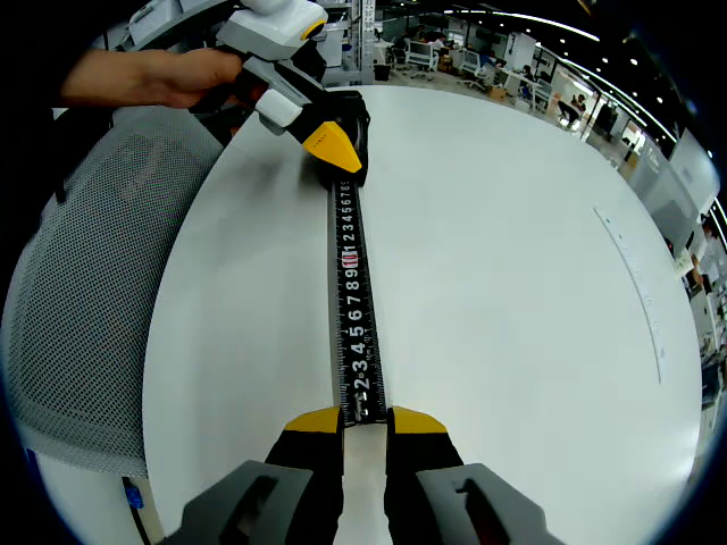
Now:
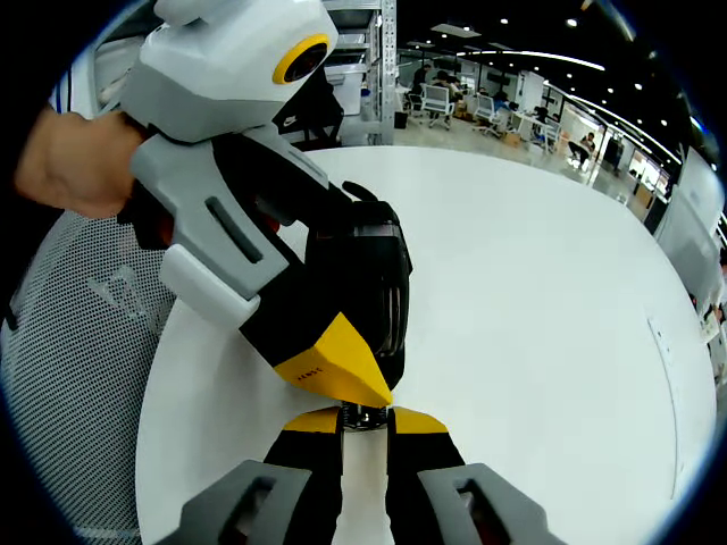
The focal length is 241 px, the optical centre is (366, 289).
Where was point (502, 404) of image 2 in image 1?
[443, 203]
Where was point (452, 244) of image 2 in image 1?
[408, 134]
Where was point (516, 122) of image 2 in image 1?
[502, 77]
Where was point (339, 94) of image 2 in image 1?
[321, 49]
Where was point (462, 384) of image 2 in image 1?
[412, 190]
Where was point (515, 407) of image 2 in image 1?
[453, 206]
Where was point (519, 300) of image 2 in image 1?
[457, 161]
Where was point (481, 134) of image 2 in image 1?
[465, 87]
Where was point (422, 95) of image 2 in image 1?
[405, 50]
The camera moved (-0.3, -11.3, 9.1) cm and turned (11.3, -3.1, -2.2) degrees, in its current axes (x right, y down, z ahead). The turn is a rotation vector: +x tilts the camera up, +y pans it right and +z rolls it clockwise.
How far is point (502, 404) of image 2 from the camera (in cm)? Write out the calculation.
Same point in image 1: (443, 203)
Lens distortion: too large to triangulate
Depth: about 12.8 cm
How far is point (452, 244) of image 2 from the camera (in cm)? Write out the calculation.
Same point in image 1: (408, 134)
Lens distortion: too large to triangulate
Depth: about 22.8 cm
